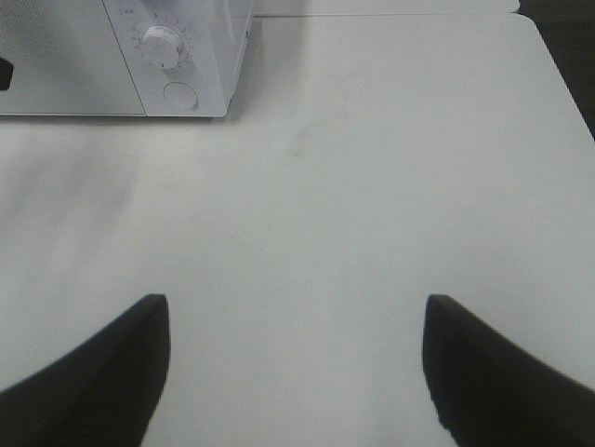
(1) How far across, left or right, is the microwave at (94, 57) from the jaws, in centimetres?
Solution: left: 19.6 centimetres
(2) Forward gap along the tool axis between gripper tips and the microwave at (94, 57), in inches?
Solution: 15.7 inches
